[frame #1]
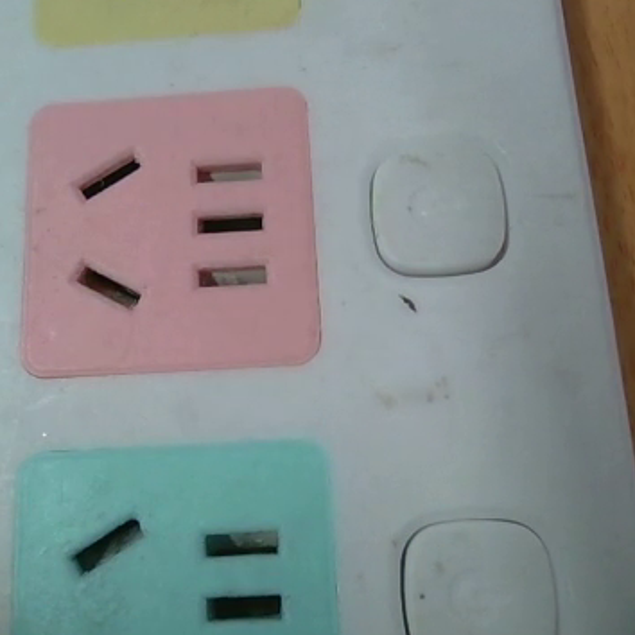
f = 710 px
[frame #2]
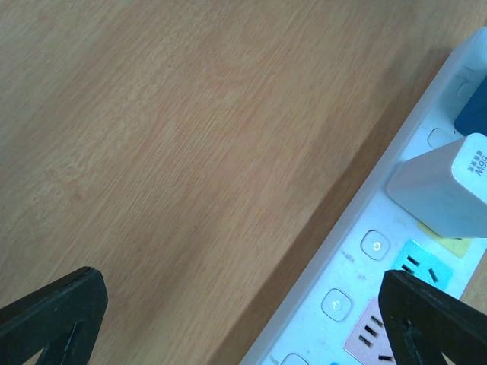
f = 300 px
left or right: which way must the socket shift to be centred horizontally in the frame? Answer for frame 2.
left
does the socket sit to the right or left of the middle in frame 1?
left
